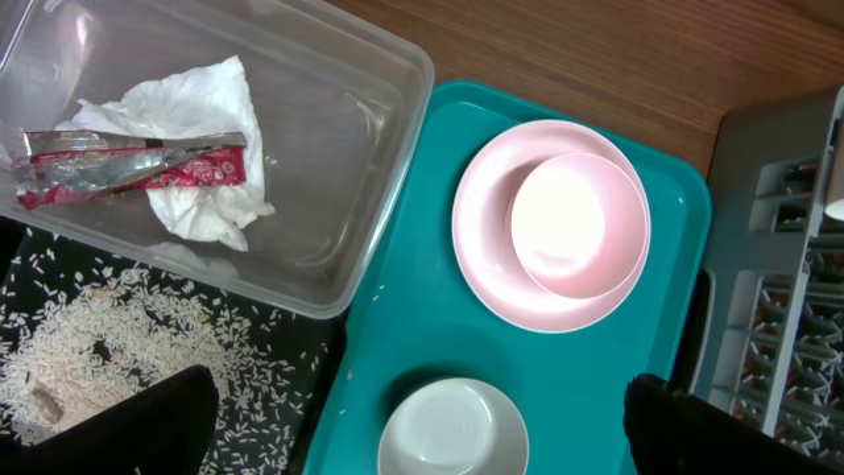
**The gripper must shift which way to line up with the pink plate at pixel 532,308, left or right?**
Right

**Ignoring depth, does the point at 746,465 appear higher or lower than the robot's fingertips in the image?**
Lower

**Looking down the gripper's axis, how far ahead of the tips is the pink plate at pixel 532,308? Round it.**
24 cm

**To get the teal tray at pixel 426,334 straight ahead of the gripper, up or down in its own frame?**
Down

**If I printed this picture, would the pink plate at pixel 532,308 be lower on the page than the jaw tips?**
No

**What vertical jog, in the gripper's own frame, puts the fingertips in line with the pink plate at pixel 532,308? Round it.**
15 cm down

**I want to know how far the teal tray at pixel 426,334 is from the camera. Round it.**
38 cm

